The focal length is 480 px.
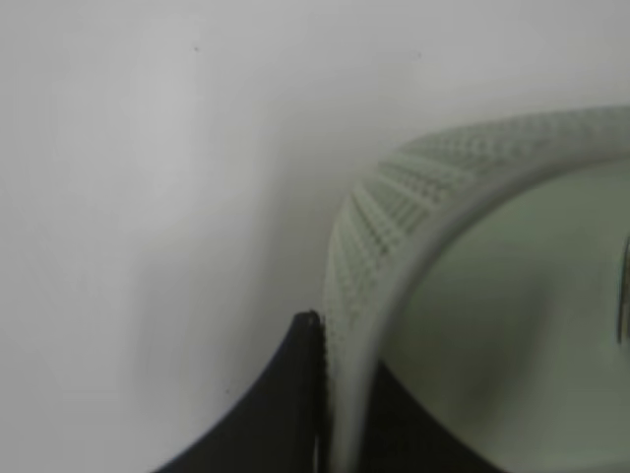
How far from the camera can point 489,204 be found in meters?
0.156

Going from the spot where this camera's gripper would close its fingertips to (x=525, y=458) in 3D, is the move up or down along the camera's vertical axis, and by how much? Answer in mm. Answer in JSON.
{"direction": "down", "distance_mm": 51}

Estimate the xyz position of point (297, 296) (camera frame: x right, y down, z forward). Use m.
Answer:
(-0.008, 0.031, 0.201)

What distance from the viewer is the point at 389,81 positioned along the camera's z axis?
19.1cm

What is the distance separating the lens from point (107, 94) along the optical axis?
184 millimetres

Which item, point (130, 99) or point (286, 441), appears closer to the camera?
point (286, 441)

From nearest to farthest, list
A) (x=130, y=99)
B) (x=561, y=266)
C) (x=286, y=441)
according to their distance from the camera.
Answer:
(x=286, y=441), (x=561, y=266), (x=130, y=99)

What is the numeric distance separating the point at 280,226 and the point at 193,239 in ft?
0.115

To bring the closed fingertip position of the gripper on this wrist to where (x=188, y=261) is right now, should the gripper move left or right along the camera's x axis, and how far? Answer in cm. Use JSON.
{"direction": "left", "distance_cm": 5.5}

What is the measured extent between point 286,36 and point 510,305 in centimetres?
12.7

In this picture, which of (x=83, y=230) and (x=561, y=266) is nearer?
(x=561, y=266)

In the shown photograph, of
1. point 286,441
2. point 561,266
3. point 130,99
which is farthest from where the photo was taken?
point 130,99

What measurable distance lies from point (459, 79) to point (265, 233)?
99 millimetres

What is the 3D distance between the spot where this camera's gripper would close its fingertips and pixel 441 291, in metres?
0.057

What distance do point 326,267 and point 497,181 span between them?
0.076 metres

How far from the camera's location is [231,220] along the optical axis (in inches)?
7.66

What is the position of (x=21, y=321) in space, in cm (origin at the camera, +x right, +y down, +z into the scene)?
(-11.8, 4.0, 19.4)

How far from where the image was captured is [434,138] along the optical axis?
0.195m

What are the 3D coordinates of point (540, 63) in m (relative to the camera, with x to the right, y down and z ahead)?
(0.089, -0.063, 0.195)

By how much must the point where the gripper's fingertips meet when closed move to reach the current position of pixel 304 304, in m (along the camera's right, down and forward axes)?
(-0.008, 0.002, 0.082)

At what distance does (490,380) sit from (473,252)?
0.045 meters

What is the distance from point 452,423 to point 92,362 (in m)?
0.142

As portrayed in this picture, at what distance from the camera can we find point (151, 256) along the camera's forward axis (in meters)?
0.194

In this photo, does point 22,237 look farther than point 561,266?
Yes

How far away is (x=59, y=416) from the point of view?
201 mm

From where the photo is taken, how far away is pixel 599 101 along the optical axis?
0.199 meters

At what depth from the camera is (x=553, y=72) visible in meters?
0.196
